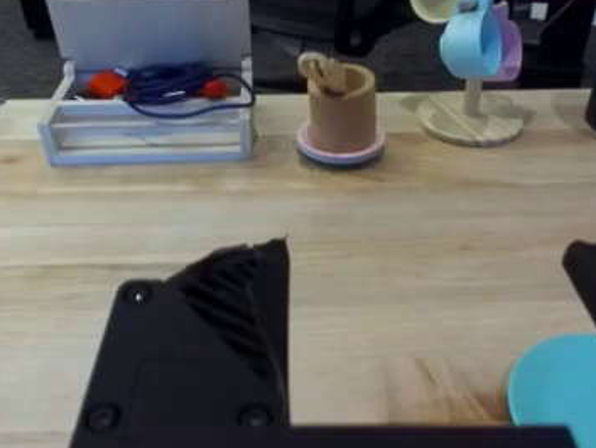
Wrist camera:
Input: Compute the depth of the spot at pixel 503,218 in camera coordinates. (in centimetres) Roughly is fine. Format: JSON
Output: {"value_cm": 48}
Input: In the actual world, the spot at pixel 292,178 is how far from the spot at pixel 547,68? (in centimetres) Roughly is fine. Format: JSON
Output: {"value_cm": 126}
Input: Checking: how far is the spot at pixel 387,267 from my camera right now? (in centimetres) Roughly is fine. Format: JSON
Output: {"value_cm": 44}
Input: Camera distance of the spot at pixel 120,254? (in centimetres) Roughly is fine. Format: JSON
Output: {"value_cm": 45}
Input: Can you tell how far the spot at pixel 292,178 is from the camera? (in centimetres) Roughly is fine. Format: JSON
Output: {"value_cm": 53}
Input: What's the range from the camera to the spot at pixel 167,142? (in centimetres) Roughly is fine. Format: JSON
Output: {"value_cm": 56}
